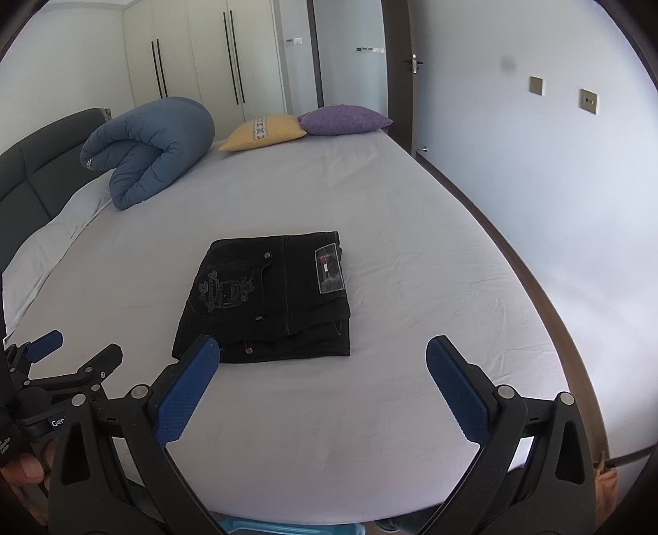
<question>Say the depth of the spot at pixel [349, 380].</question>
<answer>286mm</answer>
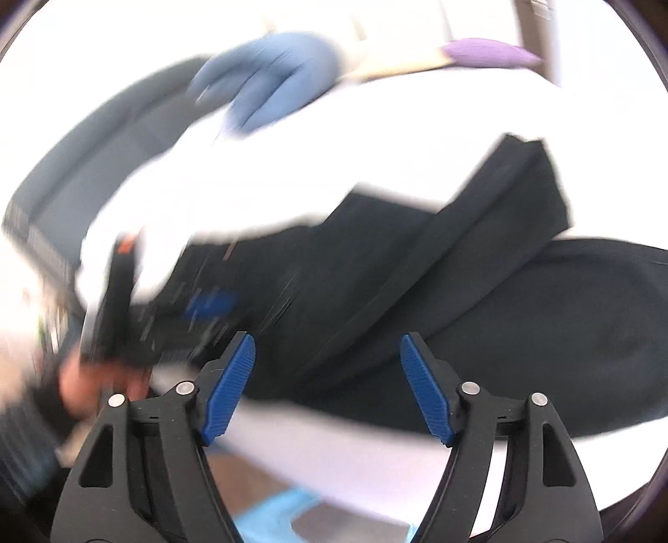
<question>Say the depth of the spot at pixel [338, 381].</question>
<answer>203mm</answer>
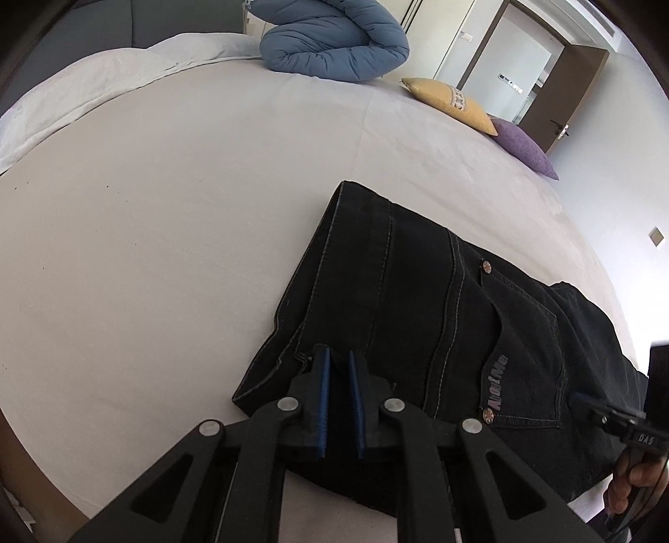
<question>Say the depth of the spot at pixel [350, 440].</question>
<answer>102mm</answer>
